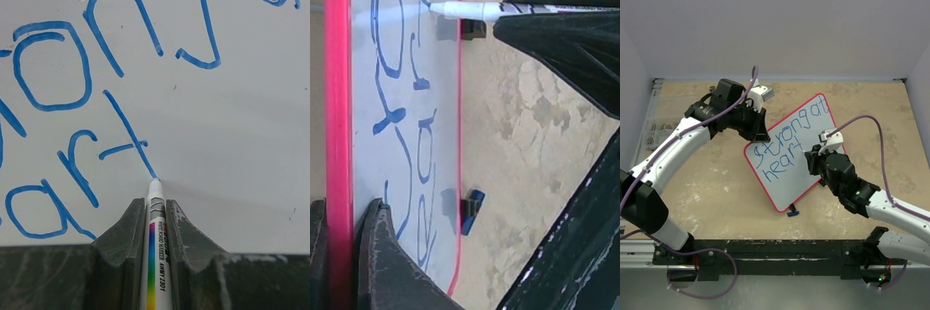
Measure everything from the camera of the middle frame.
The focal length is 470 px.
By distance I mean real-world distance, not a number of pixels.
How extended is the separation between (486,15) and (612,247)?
1.166 ft

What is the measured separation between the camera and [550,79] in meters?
0.47

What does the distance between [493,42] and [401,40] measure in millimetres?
266

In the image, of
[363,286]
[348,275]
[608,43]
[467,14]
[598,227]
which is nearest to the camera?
[363,286]

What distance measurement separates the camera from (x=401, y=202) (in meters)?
0.18

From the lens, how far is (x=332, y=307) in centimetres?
10.5

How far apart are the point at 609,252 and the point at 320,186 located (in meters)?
0.32

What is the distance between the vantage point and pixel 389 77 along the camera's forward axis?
15.7 cm

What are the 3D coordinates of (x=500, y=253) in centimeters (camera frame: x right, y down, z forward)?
(3.0, 9.1, 44.8)

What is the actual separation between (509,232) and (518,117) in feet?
0.35

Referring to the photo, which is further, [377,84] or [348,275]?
[377,84]

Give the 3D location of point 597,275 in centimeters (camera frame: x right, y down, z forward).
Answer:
(13.1, 12.2, 51.0)

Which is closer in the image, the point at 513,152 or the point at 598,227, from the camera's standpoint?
the point at 513,152

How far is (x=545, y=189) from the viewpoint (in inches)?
18.63

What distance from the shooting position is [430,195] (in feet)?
0.82

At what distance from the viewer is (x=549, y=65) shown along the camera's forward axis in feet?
0.80

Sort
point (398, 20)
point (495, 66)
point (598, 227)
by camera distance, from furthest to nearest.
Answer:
point (598, 227), point (495, 66), point (398, 20)

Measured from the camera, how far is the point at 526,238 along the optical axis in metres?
0.46

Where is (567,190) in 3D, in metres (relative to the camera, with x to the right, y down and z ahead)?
(0.098, 0.034, 0.489)

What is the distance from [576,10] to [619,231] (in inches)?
13.74

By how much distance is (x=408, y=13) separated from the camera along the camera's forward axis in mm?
184

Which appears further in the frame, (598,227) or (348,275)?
(598,227)
